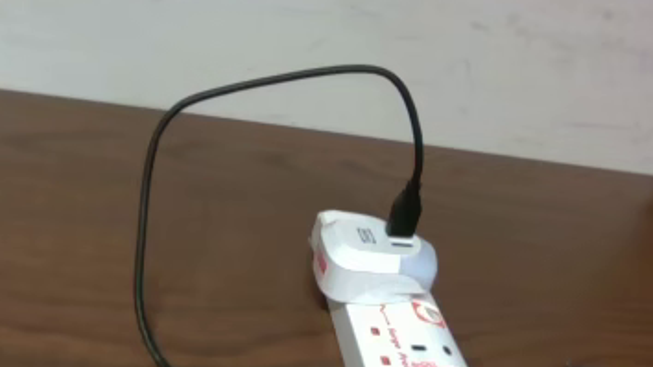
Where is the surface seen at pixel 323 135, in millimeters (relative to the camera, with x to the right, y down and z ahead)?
(-5, -49, 624)

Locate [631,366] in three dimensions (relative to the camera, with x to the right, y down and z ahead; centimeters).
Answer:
(19.1, 11.6, 40.3)

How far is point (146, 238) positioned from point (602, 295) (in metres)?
0.336

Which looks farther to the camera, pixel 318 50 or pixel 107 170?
pixel 318 50

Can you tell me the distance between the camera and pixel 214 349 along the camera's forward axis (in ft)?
1.064

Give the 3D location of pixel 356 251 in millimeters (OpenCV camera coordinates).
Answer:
(16, 39, 345)

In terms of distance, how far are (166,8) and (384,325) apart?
0.375 meters

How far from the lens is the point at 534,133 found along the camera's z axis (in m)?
0.695

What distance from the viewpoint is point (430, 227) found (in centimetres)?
50.2

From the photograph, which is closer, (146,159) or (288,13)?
(146,159)

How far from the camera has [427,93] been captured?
2.124ft

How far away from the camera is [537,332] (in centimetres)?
41.1

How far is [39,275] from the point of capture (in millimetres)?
342

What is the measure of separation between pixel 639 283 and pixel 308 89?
33.6cm

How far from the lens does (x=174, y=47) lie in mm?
573

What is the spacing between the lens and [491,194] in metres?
0.586

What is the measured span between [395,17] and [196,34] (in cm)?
19.3

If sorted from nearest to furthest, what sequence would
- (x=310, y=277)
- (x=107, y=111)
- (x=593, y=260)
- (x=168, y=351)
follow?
(x=168, y=351), (x=310, y=277), (x=593, y=260), (x=107, y=111)

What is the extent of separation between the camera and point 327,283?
1.162 ft

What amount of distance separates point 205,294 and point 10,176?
19.4cm

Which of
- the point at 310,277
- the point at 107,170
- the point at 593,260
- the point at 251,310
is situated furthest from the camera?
the point at 593,260

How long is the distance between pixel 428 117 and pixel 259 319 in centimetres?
37.1

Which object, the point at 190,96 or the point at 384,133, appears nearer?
the point at 190,96
